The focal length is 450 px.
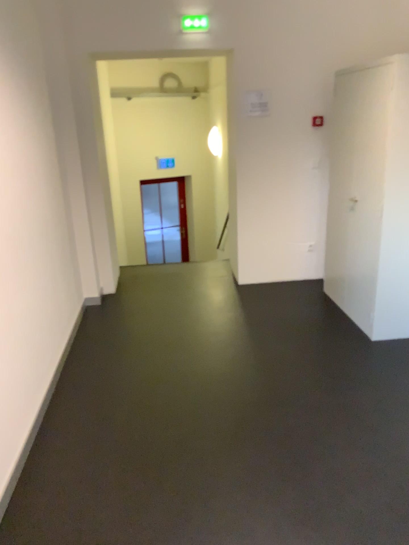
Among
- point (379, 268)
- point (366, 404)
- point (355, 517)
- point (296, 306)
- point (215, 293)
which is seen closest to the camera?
point (355, 517)

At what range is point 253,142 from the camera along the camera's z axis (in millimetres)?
4066

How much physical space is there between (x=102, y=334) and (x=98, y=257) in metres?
0.89

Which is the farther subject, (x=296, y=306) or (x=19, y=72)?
(x=296, y=306)

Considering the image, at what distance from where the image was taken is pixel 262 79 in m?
3.88

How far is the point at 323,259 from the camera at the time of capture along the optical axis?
4.30m

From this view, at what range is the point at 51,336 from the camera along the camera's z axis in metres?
2.85

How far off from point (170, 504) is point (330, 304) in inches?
95.5

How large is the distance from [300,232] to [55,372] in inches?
104

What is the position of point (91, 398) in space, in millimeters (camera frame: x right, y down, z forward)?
(-674, 792, 2680)

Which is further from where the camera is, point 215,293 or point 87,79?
point 215,293

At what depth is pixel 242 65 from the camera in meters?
3.84

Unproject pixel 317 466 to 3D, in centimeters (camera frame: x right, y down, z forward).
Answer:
(54, 94, 210)

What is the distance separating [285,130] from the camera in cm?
405

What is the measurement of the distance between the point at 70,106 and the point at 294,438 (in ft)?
9.96

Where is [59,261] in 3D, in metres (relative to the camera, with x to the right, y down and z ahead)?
(-1.04, -0.03, 3.23)

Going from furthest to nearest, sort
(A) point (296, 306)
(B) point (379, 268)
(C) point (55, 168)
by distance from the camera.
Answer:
(A) point (296, 306) → (C) point (55, 168) → (B) point (379, 268)

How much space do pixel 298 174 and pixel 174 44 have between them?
1575 millimetres

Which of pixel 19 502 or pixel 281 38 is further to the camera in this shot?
pixel 281 38

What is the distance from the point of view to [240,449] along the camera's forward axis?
2.23 m

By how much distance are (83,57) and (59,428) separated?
2.91 metres

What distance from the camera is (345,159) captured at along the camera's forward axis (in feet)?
11.5

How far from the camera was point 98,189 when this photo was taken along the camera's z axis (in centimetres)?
414
